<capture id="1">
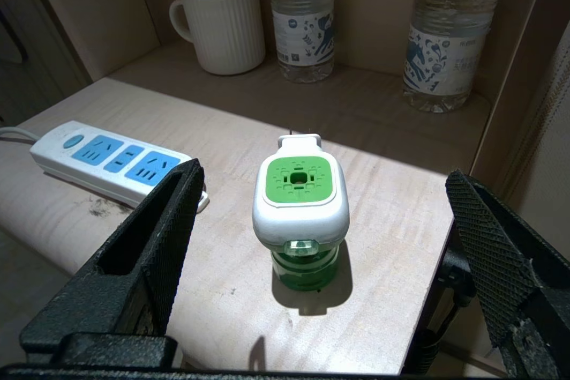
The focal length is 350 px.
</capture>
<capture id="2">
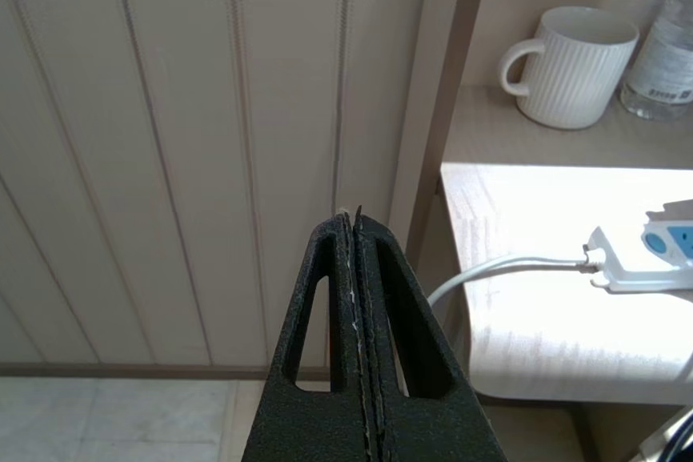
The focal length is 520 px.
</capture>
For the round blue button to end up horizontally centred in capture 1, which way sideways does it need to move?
right

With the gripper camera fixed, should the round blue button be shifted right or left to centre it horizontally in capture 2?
left

